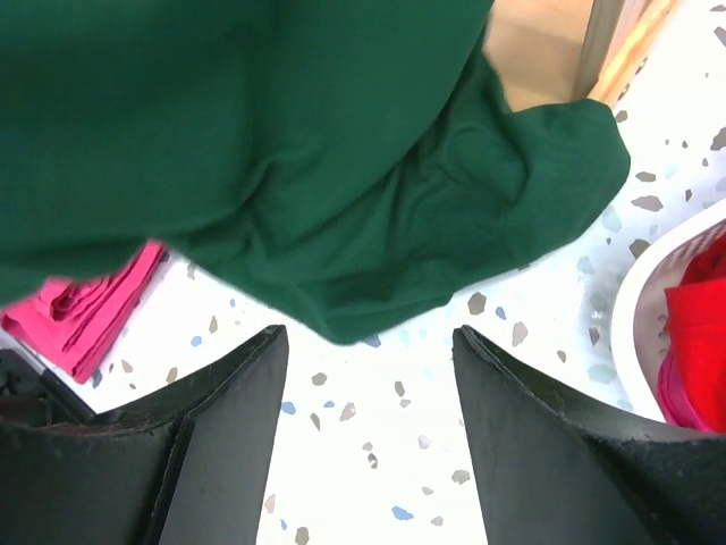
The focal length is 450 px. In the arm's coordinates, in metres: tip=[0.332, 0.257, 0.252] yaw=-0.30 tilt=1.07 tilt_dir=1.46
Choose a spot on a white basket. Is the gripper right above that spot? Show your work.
White basket: at (689, 239)
Where the gripper would land: (460, 343)
Error right in the image ≈ 0.143 m
Error up in the image ≈ 0.058 m
Image right, in the arm's axes = (cos(yaw), sin(yaw)) = (cos(-0.30), sin(-0.30)) = (0.955, -0.296)
Image up, in the arm's axes = (-sin(yaw), cos(yaw)) = (0.296, 0.955)
Move = error right × image right + error up × image up = 0.143 × (0.955, -0.296) + 0.058 × (0.296, 0.955) = (0.154, 0.013) m
Target = tip + move = (0.332, 0.257) + (0.154, 0.013) = (0.486, 0.270) m
Distance to move = √(0.154² + 0.013²) = 0.155 m
Lined up (within 0.02 m)? 0.155 ≥ 0.02, so no
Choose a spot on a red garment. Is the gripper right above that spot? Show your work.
Red garment: at (697, 303)
Where the gripper would land: (460, 343)
Error right in the image ≈ 0.135 m
Error up in the image ≈ 0.019 m
Image right, in the arm's axes = (cos(yaw), sin(yaw)) = (cos(-0.30), sin(-0.30)) = (0.955, -0.296)
Image up, in the arm's axes = (-sin(yaw), cos(yaw)) = (0.296, 0.955)
Move = error right × image right + error up × image up = 0.135 × (0.955, -0.296) + 0.019 × (0.296, 0.955) = (0.135, -0.022) m
Target = tip + move = (0.332, 0.257) + (0.135, -0.022) = (0.467, 0.235) m
Distance to move = √(0.135² + (-0.022)²) = 0.137 m
Lined up (within 0.02 m)? 0.137 ≥ 0.02, so no
